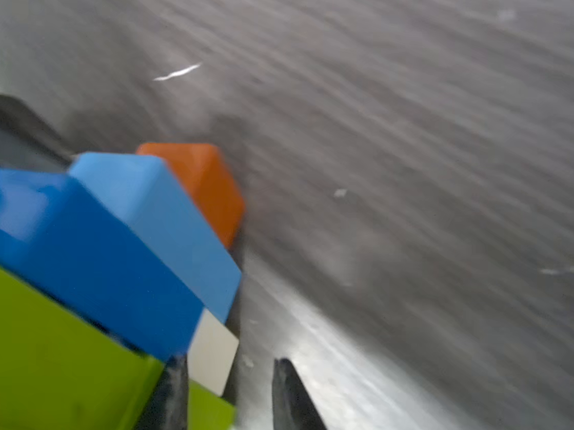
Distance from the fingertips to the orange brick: 54 mm.
